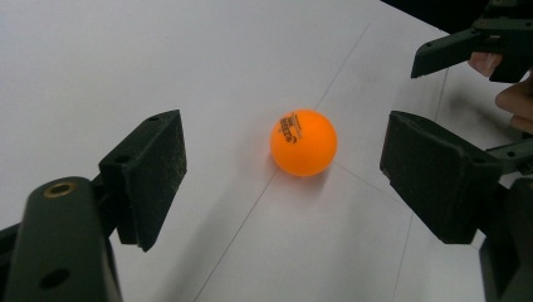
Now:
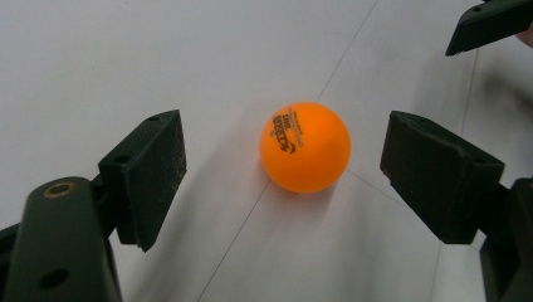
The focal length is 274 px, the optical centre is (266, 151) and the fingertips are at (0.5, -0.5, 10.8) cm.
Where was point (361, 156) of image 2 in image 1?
[348, 154]
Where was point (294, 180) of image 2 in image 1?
[296, 164]
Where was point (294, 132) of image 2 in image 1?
[295, 128]
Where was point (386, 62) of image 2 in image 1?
[369, 83]
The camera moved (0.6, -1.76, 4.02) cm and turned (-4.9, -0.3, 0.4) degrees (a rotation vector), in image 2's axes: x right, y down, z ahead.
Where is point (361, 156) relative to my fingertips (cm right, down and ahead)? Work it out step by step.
Same point in image 1: (348, 154)
Lens distortion: small
With the camera's turn undone = (348, 154) rotated by (4.9, 0.3, -0.4) degrees = (350, 130)
Shift in y = 130 − 156 = -26 px
Pixels from centre = 130 − 151 = -21 px
Depth = (focal length × move down − pixels from centre × move ahead) ÷ shift = (274 × (-1.76) − (-21) × 4.02) ÷ (-26) = (-482.24 − (-84.42)) ÷ (-26) = -397.82 ÷ (-26) = 15.3 cm
Right of the camera = (x − centre x) × depth ÷ focal length = (361 − 266) × 15.3 ÷ 274 = 5.3 cm
Down from the camera = (y − centre y) × depth ÷ focal length = (156 − 151) × 15.3 ÷ 274 = 0.3 cm
Offset = (right, down, depth) − fingertips = (5.3, 0.3, 15.3) − (0.5, -0.5, 10.8) = (4.8, 0.8, 4.5) cm
Between the fingers? no
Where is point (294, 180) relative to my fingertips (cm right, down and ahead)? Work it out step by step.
Same point in image 1: (296, 164)
Lens distortion: small
With the camera's turn undone = (296, 164) rotated by (4.9, 0.3, -0.4) degrees = (297, 140)
Shift in y = 140 − 180 = -40 px
Pixels from centre = 140 − 151 = -11 px
Depth = (focal length × move down − pixels from centre × move ahead) ÷ shift = (274 × (-1.76) − (-11) × 4.02) ÷ (-40) = (-482.24 − (-44.22)) ÷ (-40) = -438.02 ÷ (-40) = 11.0 cm
Right of the camera = (x − centre x) × depth ÷ focal length = (294 − 266) × 11.0 ÷ 274 = 1.1 cm
Down from the camera = (y − centre y) × depth ÷ focal length = (180 − 151) × 11.0 ÷ 274 = 1.2 cm
Offset = (right, down, depth) − fingertips = (1.1, 1.2, 11.0) − (0.5, -0.5, 10.8) = (0.6, 1.7, 0.2) cm
Between the fingers? maybe
